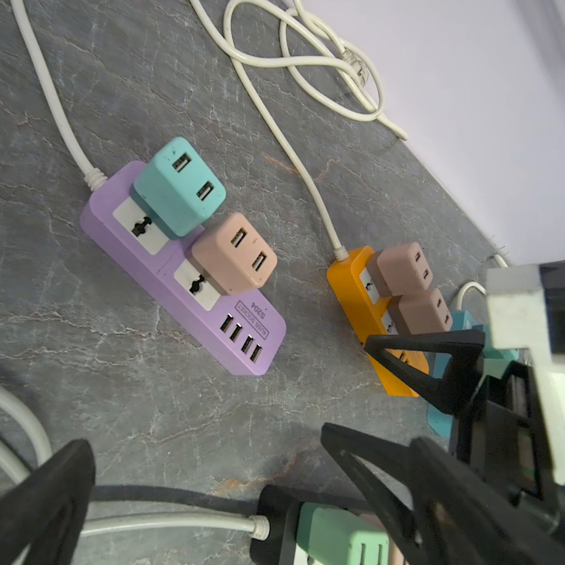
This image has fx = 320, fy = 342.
If the teal plug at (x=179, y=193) gets towed away from the middle of the image, which side goes first, right or left? Left
If y counts upward from the bottom of the image, does min(y of the teal plug, y of the purple power strip) equal the y of the teal plug? No
A graduated filter darkens the photo progressively toward its top edge. Which of the purple power strip or the teal plug gets darkened more? The teal plug
After a top-bottom mirror of this image, would the teal plug sit in the left or right half? Left
